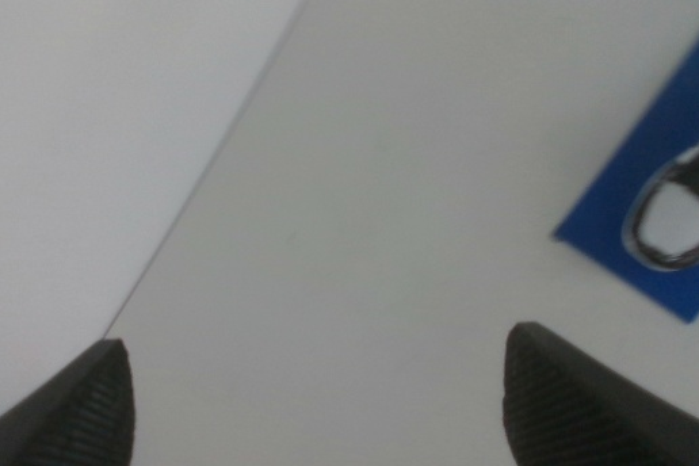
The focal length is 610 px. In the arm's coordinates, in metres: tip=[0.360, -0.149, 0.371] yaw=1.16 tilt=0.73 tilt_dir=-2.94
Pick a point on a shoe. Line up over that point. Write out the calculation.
Shoe: at (680, 221)
Spot straight below the gripper: (552, 355)
Error right in the picture ~ 0.086 m
Error up in the picture ~ 0.080 m
Picture right, in the arm's axes = (cos(yaw), sin(yaw)) = (cos(1.16), sin(1.16)) = (0.399, 0.917)
Picture up, in the arm's axes = (-sin(yaw), cos(yaw)) = (-0.917, 0.399)
Move = error right * picture right + error up * picture up = 0.086 * (0.399, 0.917) + 0.080 * (-0.917, 0.399) = (-0.039, 0.111) m
New position = tip + move = (0.360, -0.149) + (-0.039, 0.111) = (0.321, -0.038) m
Length of the move = sqrt((-0.039)**2 + 0.111**2) = 0.118 m
Already lined up (within 0.02 m)? 0.118 >= 0.02, so no
